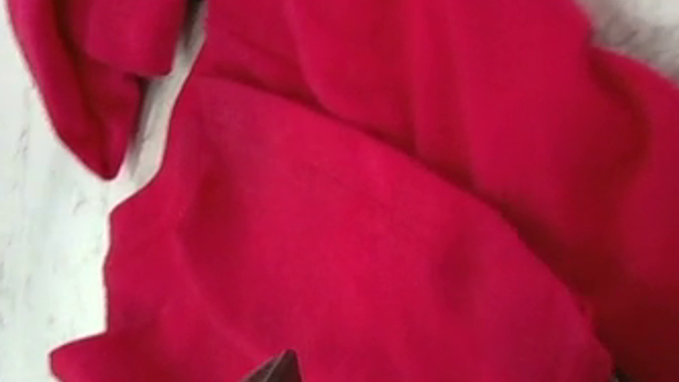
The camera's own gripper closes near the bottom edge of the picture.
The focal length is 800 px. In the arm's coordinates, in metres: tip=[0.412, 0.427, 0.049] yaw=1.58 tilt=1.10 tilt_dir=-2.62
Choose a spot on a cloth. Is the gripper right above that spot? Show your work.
Cloth: pixel (423, 191)
Going straight down, the gripper lands at: (496, 369)
Offset right in the picture ≈ -0.020 m
Offset up in the picture ≈ 0.038 m
Picture right, in the arm's axes = (cos(yaw), sin(yaw)) = (cos(1.58), sin(1.58)) = (-0.009, 1.000)
Picture up, in the arm's axes = (-sin(yaw), cos(yaw)) = (-1.000, -0.009)
Move = offset right * picture right + offset up * picture up = -0.020 * (-0.009, 1.000) + 0.038 * (-1.000, -0.009) = (-0.038, -0.020) m
Goal = tip + move = (0.412, 0.427) + (-0.038, -0.020) = (0.374, 0.407) m
Length of the move = sqrt((-0.038)^2 + (-0.020)^2) = 0.043 m
Lined up (within 0.02 m)? 0.043 >= 0.02, so no
